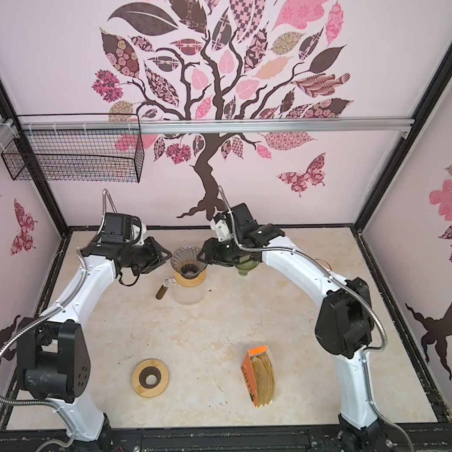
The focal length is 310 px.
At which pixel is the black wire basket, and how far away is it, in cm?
(101, 157), 81.2 cm
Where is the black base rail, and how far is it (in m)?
(175, 449), 0.762 m
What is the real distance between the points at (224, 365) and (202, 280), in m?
0.25
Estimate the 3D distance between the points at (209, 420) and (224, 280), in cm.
44.0
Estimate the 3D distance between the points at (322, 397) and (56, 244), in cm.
106.5
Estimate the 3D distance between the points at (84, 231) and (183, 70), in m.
0.70
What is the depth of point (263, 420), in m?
0.81
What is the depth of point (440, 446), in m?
0.77
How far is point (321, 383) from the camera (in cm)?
86.2
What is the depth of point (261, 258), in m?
0.69
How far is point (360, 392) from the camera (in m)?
0.62
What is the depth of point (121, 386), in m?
0.85
